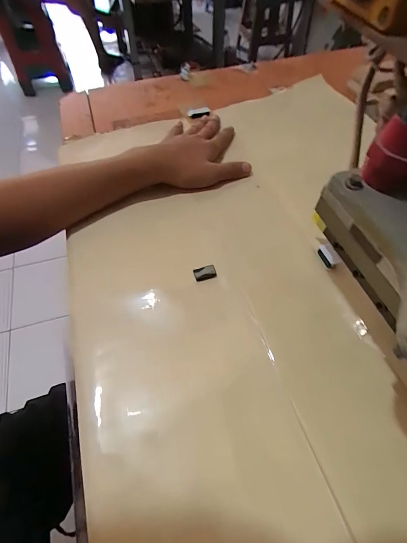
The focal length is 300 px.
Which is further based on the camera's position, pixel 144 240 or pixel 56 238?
pixel 144 240

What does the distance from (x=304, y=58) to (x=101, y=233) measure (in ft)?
1.823

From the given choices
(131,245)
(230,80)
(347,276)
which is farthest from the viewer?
(230,80)

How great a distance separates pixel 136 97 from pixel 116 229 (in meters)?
0.369

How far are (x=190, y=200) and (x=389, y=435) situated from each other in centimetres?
30.9

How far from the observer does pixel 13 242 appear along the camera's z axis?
33.9 cm

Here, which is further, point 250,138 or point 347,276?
point 250,138

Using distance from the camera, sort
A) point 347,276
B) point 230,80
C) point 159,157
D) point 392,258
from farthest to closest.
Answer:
point 230,80
point 159,157
point 347,276
point 392,258

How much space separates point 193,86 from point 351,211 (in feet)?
1.560

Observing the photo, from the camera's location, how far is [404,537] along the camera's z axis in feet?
0.620

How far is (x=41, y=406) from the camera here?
50.5 centimetres

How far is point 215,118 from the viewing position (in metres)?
0.456

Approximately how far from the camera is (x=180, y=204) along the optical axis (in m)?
0.378

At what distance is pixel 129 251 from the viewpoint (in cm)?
39.1

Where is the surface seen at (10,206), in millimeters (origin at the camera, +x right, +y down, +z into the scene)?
(-210, -71, 324)

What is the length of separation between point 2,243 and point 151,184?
180 millimetres

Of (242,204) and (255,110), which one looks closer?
(242,204)

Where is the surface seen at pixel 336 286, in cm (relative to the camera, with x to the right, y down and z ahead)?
(13.7, 1.5, 30.5)

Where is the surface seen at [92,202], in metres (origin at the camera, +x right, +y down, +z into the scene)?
(-0.125, -0.078, 0.337)

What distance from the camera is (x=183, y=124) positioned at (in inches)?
18.10

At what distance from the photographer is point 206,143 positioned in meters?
0.380

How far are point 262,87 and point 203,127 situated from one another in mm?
254

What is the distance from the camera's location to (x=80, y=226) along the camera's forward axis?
34.7cm
